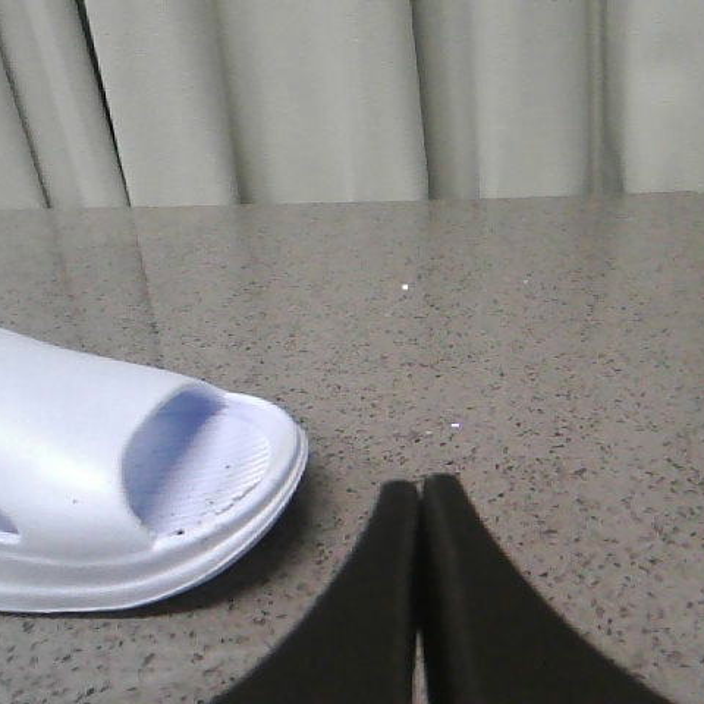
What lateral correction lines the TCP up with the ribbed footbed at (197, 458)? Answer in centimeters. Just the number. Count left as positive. +7.8
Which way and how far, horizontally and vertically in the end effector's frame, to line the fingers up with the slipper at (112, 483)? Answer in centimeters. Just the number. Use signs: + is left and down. [+8.7, +4.0]
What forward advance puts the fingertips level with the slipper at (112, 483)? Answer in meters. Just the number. 0.080
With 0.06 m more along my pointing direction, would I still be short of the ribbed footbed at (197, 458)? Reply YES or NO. YES
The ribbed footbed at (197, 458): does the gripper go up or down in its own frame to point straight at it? down
